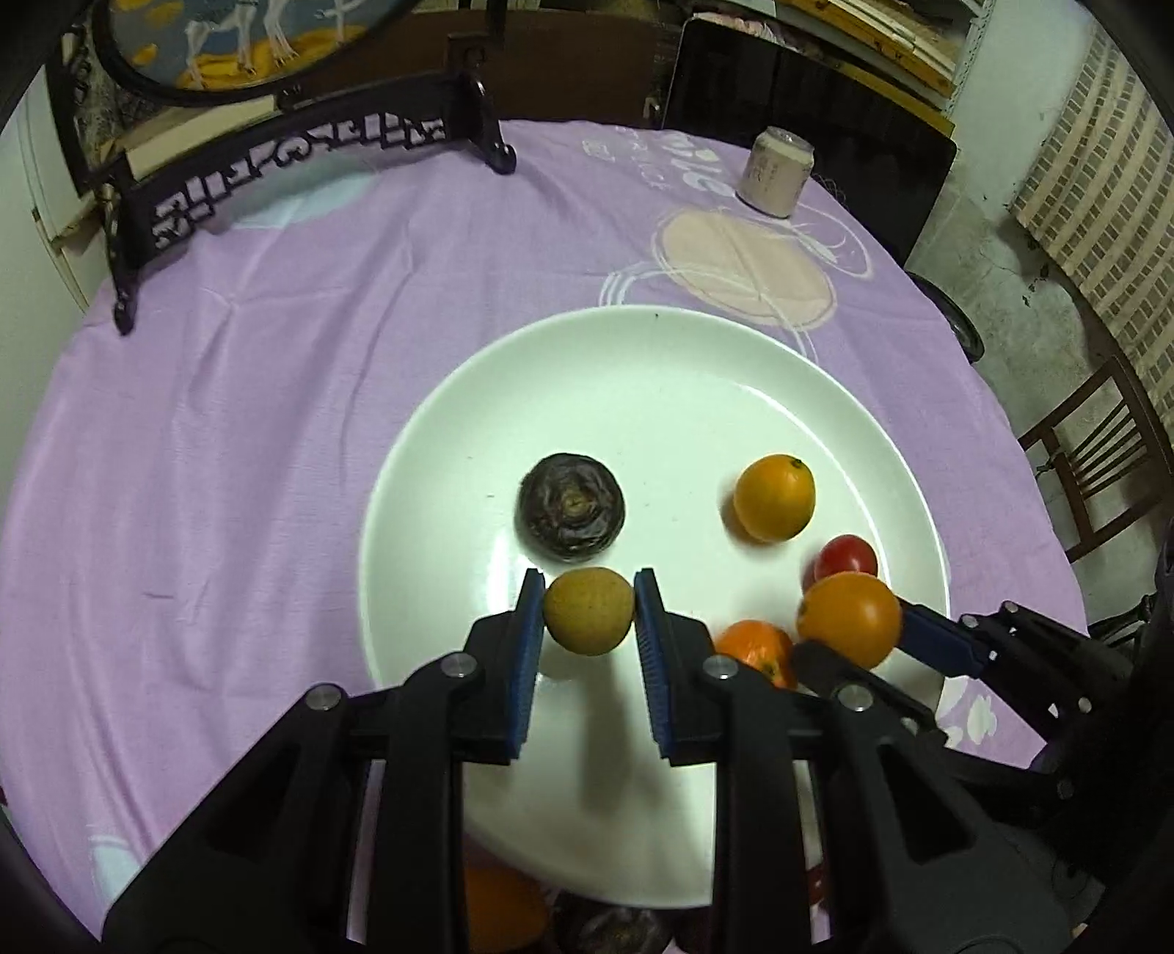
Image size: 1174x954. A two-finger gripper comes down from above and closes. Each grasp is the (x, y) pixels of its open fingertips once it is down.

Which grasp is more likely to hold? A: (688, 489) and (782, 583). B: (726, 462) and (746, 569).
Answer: B

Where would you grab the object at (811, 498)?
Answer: [[718, 466], [803, 561]]

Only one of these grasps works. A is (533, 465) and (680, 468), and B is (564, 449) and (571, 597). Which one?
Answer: B

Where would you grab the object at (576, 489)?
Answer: [[494, 498], [643, 537]]

